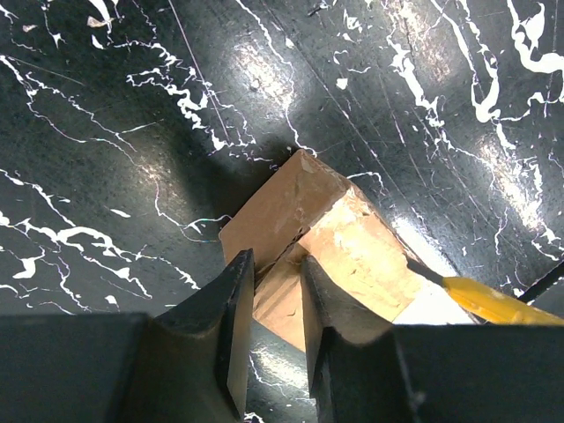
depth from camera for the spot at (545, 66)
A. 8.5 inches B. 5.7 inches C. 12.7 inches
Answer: A. 8.5 inches
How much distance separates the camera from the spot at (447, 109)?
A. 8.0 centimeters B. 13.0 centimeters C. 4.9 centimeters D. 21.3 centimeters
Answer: D. 21.3 centimeters
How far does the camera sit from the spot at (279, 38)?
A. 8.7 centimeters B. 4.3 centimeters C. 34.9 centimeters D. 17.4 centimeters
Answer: D. 17.4 centimeters
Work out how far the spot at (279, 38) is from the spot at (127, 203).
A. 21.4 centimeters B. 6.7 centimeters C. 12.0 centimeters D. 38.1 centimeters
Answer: C. 12.0 centimeters
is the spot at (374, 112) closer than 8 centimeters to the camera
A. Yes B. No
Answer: B. No
